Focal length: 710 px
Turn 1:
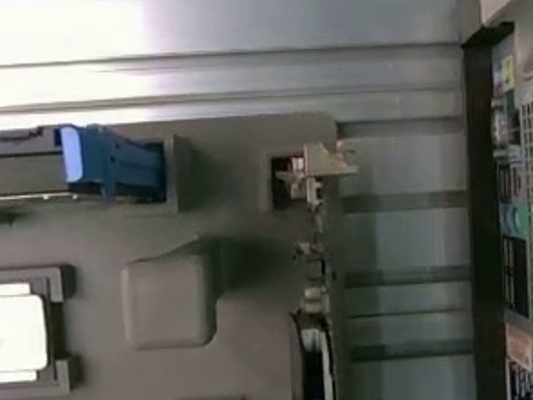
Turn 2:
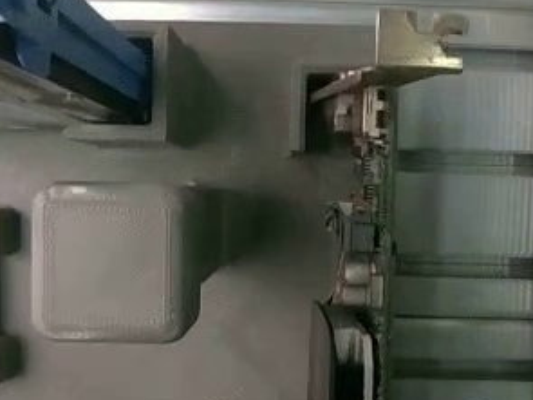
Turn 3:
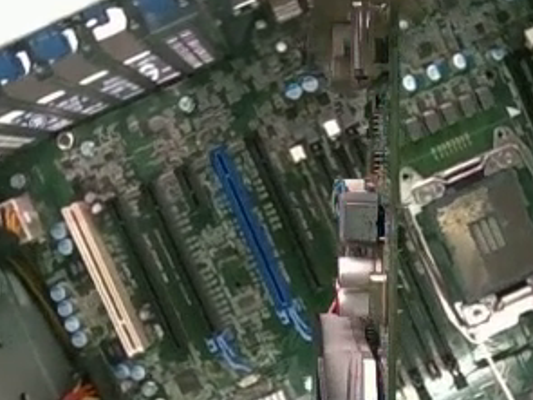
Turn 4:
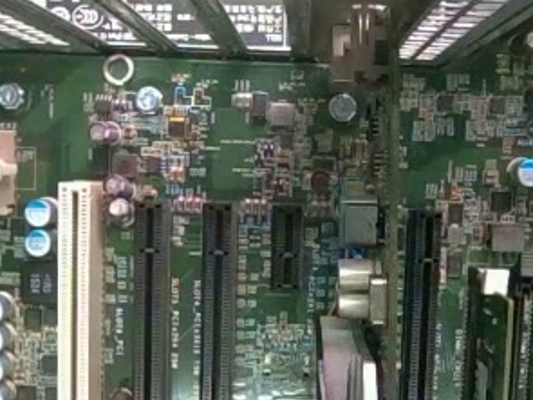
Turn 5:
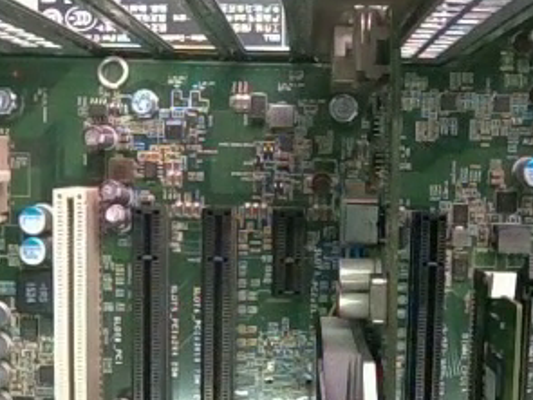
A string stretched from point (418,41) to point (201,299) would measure 99 mm.
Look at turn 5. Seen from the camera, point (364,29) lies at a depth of 150 mm.
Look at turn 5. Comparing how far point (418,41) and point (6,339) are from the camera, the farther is point (6,339).
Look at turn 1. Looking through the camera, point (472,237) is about 358 mm away.
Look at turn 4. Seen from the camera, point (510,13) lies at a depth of 132 mm.
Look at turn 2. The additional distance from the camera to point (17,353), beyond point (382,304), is 84 mm.
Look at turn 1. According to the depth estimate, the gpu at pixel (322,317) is 304 mm from the camera.
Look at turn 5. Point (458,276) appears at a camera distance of 209 mm.
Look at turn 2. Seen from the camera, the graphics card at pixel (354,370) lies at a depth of 191 mm.
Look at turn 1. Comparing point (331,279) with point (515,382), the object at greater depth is point (515,382).
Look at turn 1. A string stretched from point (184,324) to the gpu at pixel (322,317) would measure 87 mm.
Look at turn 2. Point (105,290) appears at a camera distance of 128 mm.
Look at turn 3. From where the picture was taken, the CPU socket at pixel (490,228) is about 376 mm away.
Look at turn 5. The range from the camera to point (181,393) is 216 mm.
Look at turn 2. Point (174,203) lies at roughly 129 mm from the camera.
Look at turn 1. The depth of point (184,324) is 234 mm.
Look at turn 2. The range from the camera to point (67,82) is 167 mm.
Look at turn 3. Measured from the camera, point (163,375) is 391 mm away.
